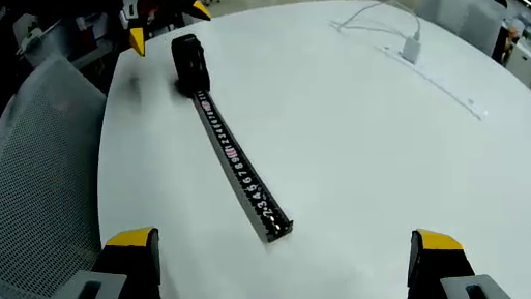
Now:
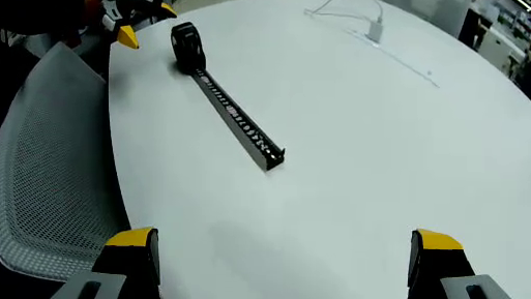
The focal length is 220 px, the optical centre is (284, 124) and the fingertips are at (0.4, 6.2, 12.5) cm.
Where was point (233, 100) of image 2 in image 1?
[230, 132]
